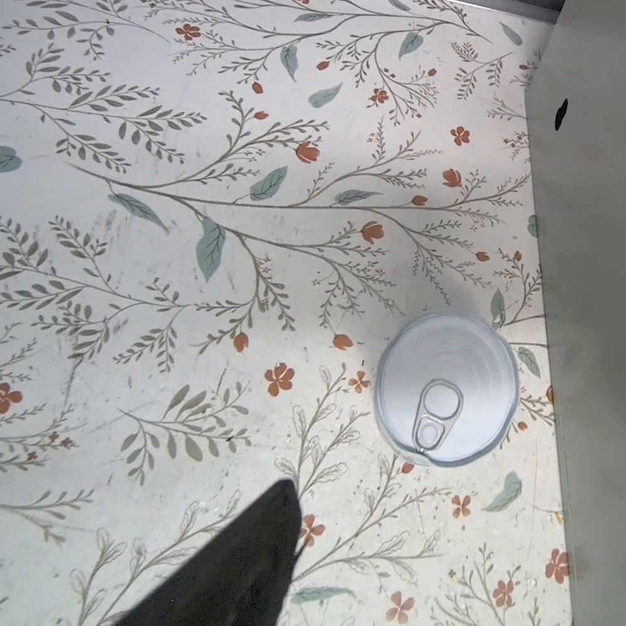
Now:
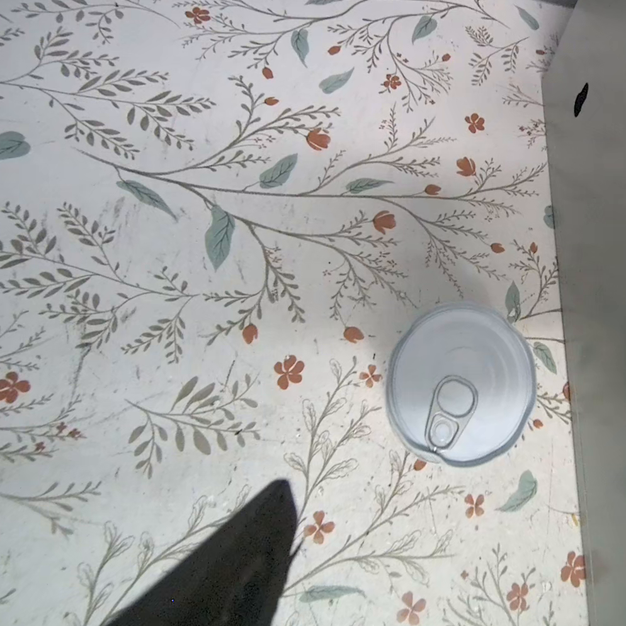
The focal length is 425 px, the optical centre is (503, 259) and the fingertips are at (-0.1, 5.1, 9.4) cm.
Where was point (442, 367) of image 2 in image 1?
[428, 371]
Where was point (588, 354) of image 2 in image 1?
[571, 358]
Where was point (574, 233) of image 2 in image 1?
[558, 242]
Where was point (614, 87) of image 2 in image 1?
[595, 101]
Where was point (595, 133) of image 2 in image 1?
[578, 146]
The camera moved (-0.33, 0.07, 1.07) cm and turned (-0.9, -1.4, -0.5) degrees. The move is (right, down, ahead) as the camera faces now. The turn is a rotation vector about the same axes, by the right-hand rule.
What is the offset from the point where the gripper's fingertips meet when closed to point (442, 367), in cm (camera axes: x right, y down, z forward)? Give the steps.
In image 1: (428, 371)
Lens distortion: small
Without the rotation = (428, 371) rotated by (0.9, 1.4, 0.5) degrees = (438, 363)
Parallax in x = 438 - 442 = -4 px, too small to triangulate
Estimated depth ~ 21.0 cm
Right of the camera ~ -3.0 cm
Down from the camera ~ 5.0 cm
From the fingertips = (right, down, depth) - fingertips = (-3.0, 5.0, 21.0) - (-0.1, 5.1, 9.4) = (-2.9, -0.1, 11.6) cm
Between the fingers? no
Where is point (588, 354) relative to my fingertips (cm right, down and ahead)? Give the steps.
In image 1: (571, 358)
Lens distortion: small
Without the rotation = (571, 358) rotated by (0.9, 1.4, 0.5) degrees = (581, 352)
Parallax in x = 581 - 588 = -7 px, too small to triangulate
Estimated depth ~ 25.8 cm
Right of the camera ~ 5.2 cm
Down from the camera ~ 5.4 cm
From the fingertips = (right, down, depth) - fingertips = (5.2, 5.4, 25.8) - (-0.1, 5.1, 9.4) = (5.3, 0.3, 16.4) cm
Between the fingers? no
